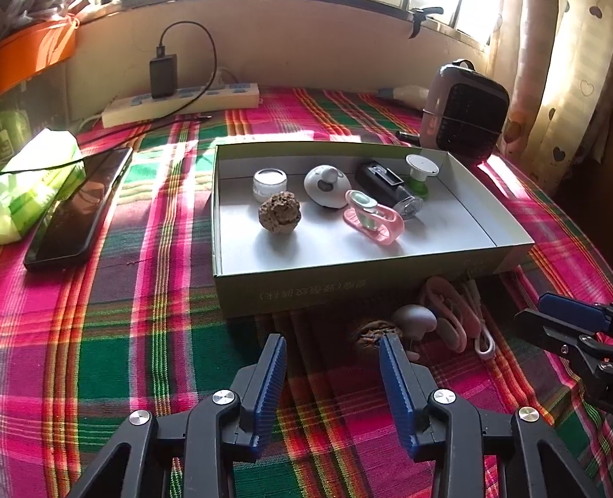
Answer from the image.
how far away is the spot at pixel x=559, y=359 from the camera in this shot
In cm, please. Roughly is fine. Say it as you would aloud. Fifteen centimetres
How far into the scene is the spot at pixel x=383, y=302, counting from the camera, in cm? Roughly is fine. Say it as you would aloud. Seventeen centimetres
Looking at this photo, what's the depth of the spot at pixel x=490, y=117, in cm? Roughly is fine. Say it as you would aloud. Thirty centimetres
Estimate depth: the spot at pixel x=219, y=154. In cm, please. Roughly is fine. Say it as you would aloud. Twenty-three centimetres
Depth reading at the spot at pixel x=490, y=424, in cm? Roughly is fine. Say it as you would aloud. Six centimetres
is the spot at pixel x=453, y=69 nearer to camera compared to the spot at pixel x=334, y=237 No
